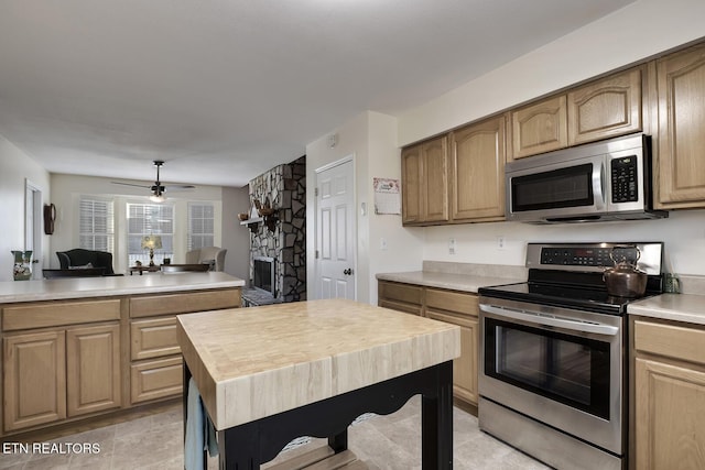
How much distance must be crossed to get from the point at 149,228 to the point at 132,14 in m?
6.27

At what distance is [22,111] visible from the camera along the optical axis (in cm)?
330

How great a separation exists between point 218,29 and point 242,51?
0.80 feet

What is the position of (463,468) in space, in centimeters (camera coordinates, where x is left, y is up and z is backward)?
(-58, -122, -184)

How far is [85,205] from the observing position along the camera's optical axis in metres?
6.65

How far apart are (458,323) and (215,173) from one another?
5408 millimetres

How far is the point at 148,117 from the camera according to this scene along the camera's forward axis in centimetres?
350

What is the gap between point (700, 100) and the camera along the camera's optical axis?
164 cm

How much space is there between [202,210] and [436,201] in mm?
6220

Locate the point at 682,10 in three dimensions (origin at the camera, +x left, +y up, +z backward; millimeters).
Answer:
(-1566, 1067, -1668)

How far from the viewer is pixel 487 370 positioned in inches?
86.0

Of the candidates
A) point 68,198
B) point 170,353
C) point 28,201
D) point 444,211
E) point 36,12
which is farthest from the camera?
point 68,198

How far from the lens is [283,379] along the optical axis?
2.33 feet

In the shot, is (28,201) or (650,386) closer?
(650,386)

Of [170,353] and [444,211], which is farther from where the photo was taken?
[444,211]

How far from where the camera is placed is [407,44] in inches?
87.3

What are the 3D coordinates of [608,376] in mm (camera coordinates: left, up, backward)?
(-1187, -658, -1628)

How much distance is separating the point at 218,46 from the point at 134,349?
2.03 meters

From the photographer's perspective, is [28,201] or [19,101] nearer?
[19,101]

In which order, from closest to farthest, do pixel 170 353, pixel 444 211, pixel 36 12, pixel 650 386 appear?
pixel 650 386 < pixel 36 12 < pixel 170 353 < pixel 444 211

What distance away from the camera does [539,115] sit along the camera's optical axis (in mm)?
2287

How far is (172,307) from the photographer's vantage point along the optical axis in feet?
7.94

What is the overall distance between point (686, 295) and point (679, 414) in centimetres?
68
